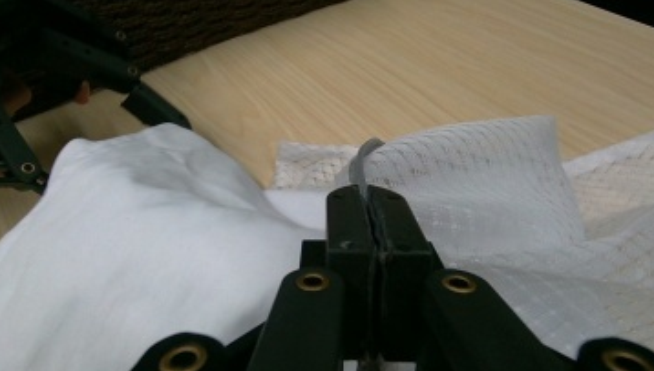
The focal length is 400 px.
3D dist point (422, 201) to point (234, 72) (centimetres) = 20.9
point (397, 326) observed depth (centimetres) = 7.7
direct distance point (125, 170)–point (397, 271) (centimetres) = 14.7
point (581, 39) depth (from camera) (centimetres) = 35.6
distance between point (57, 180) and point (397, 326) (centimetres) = 17.4
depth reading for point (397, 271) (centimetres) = 7.5
